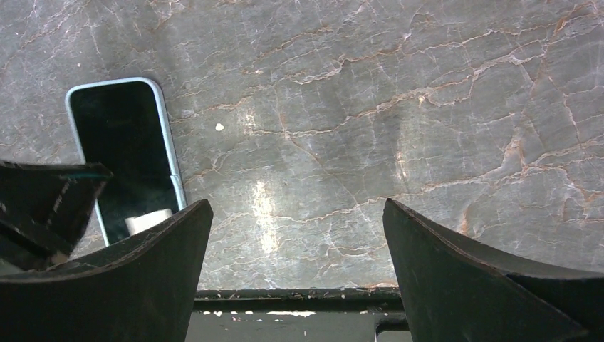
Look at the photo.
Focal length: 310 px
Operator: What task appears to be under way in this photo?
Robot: Handling a flat, phone-like object
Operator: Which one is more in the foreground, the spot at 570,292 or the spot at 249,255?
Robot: The spot at 570,292.
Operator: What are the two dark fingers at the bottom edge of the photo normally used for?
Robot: Gripping objects
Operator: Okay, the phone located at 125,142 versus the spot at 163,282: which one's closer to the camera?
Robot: The spot at 163,282.
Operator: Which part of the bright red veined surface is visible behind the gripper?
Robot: The veined surface is grey rather than bright red.
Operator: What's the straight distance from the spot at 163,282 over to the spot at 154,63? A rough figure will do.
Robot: About 21 centimetres.
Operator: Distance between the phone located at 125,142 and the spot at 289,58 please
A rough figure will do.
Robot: About 16 centimetres.
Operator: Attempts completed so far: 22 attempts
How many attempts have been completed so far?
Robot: 22 attempts
